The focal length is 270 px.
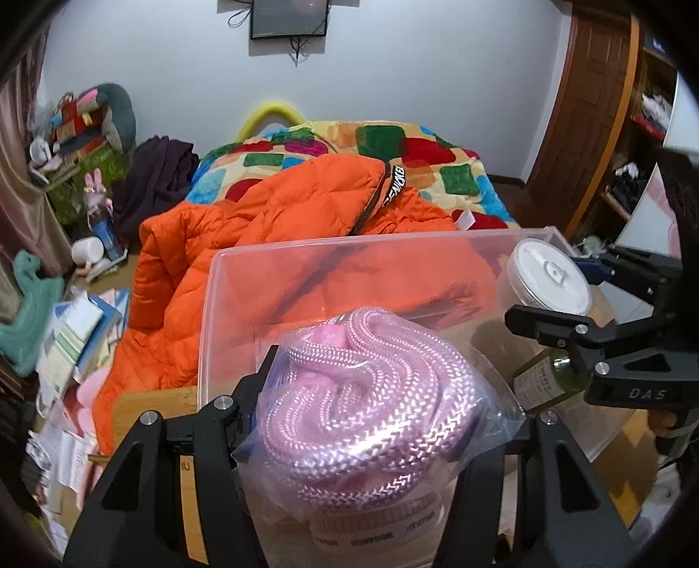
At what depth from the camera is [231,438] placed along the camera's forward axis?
67 millimetres

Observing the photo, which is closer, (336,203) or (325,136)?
(336,203)

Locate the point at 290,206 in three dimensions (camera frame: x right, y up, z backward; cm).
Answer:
(-5.6, 7.2, -24.2)

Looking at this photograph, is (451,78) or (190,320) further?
(451,78)

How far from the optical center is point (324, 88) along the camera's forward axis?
1.260 metres

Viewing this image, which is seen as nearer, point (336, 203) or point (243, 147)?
point (336, 203)

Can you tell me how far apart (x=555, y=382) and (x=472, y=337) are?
0.086 meters

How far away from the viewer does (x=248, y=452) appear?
6.6 cm

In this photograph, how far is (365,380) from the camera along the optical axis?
81 millimetres

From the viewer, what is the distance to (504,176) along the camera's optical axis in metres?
2.031

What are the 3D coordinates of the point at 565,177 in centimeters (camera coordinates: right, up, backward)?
(173.3, 84.3, -150.5)

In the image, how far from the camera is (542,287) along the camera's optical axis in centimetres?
12.2

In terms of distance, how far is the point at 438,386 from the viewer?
0.075 metres

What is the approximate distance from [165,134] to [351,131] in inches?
48.36

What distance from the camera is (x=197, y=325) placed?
0.207 metres

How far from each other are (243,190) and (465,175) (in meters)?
0.551
